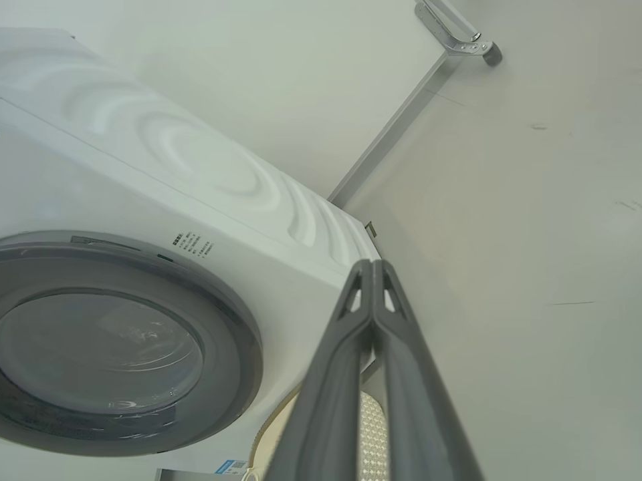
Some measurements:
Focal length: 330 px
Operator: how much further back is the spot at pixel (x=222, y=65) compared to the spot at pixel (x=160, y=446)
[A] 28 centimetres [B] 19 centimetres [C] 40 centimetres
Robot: A
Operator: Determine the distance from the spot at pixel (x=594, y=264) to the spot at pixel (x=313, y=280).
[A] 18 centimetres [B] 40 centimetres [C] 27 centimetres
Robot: B
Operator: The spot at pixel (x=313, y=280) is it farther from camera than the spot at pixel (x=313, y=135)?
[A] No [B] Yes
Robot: A
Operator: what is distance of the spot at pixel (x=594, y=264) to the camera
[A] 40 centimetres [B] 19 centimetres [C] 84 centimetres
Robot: A
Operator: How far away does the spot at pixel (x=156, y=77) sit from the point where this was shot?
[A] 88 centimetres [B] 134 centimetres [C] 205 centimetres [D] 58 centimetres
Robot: A
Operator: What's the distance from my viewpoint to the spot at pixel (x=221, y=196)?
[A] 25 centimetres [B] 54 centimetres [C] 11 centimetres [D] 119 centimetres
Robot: B
